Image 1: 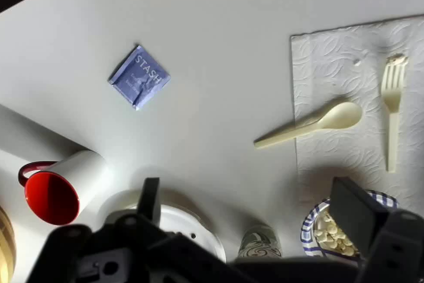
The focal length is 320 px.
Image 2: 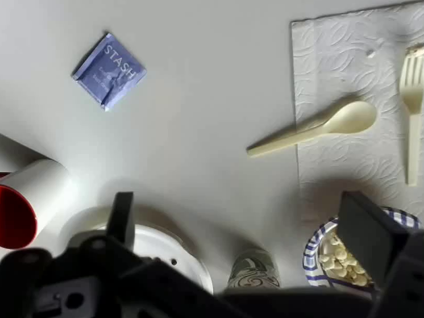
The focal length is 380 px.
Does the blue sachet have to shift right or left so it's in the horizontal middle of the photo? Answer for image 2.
Right
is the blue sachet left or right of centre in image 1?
Left
